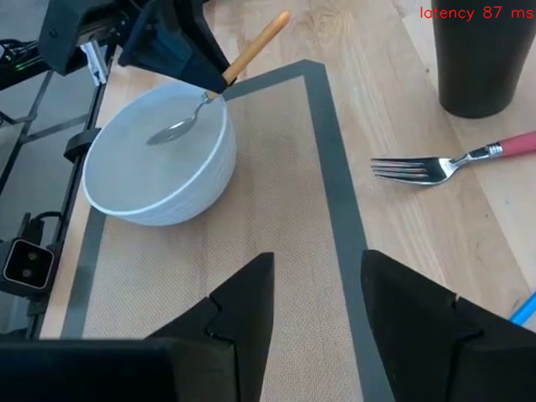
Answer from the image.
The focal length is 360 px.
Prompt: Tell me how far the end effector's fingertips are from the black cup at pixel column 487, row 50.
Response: I estimate 22.8 centimeters.

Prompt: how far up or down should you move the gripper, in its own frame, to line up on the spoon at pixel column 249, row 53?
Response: Should be 6.6 centimeters up.

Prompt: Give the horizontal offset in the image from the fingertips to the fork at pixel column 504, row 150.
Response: 16.1 centimeters to the right, more or less.

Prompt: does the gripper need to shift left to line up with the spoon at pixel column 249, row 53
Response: yes

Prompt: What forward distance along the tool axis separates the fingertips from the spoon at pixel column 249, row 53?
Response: Around 19.6 centimeters to go.

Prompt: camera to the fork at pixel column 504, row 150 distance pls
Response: 27.7 centimeters.

